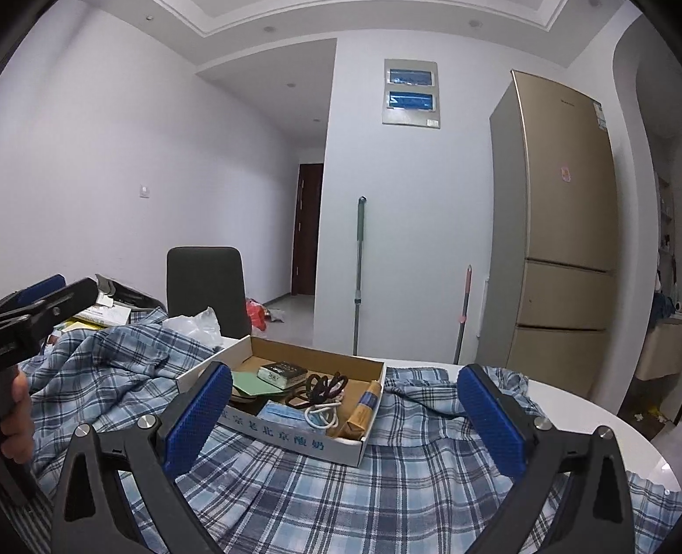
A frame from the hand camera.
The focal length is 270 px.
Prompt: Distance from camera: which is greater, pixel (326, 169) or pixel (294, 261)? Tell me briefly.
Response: Farther: pixel (294, 261)

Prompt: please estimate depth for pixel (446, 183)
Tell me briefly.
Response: Looks like 1.3 m.

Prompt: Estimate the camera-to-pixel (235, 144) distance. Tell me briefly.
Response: Its depth is about 2.5 m.

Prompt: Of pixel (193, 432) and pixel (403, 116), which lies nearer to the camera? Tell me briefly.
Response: Pixel (193, 432), by the look of it.

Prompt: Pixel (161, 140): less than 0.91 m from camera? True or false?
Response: false

